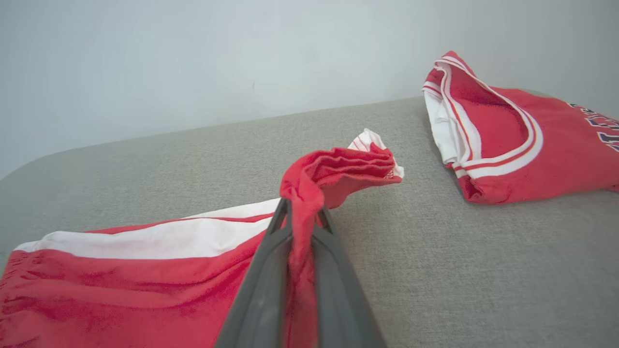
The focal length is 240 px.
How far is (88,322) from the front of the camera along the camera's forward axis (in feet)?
0.537

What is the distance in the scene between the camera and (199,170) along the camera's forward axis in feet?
0.971

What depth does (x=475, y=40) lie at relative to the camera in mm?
433

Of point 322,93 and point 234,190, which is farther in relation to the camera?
point 322,93

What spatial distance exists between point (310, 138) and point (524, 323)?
25.2 cm

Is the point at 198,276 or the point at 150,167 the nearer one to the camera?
the point at 198,276

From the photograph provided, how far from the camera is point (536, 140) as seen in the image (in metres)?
0.196

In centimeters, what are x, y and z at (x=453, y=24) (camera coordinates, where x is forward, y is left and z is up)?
(41.9, -26.2, 26.8)

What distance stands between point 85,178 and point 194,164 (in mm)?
183

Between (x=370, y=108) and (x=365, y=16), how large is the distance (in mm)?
199

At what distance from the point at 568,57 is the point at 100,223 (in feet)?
2.680

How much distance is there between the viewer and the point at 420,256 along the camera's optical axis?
0.174m

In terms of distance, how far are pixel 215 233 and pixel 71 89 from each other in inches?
25.95

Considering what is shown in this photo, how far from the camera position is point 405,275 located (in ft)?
0.547

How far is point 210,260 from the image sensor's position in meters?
0.183

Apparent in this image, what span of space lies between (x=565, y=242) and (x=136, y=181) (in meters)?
0.434

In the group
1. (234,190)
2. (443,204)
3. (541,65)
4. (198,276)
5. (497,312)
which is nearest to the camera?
(497,312)

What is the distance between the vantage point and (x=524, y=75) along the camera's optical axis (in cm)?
46.7

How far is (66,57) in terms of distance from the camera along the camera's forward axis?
19.59 inches

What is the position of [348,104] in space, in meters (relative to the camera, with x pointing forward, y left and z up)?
(0.534, -0.089, 0.154)

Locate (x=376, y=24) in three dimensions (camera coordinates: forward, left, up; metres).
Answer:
(0.428, -0.125, 0.270)

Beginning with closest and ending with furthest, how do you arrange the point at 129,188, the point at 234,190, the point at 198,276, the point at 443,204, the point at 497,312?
the point at 497,312 → the point at 198,276 → the point at 443,204 → the point at 234,190 → the point at 129,188

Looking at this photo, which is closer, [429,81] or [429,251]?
[429,251]
